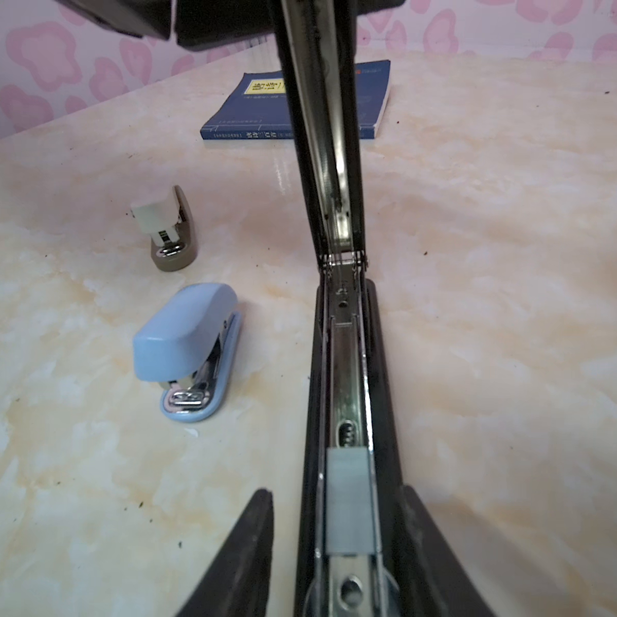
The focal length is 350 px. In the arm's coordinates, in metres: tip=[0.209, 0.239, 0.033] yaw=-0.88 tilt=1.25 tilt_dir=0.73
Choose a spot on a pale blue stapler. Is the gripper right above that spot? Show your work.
Pale blue stapler: pixel (184, 345)
Spot straight below the gripper: (327, 506)
Offset right in the picture ≈ -0.054 m
Offset up in the picture ≈ 0.052 m
Picture right, in the arm's axes = (cos(yaw), sin(yaw)) = (cos(-0.88), sin(-0.88)) = (0.637, -0.771)
Picture up, in the arm's axes = (-sin(yaw), cos(yaw)) = (0.771, 0.637)
Move = offset right × picture right + offset up × picture up = -0.054 × (0.637, -0.771) + 0.052 × (0.771, 0.637) = (0.006, 0.075) m
Goal = tip + move = (0.209, 0.239) + (0.006, 0.075) = (0.215, 0.314) m
Length of the move = √(0.006² + 0.075²) = 0.075 m
Lined up (within 0.02 m)? 0.075 ≥ 0.02, so no
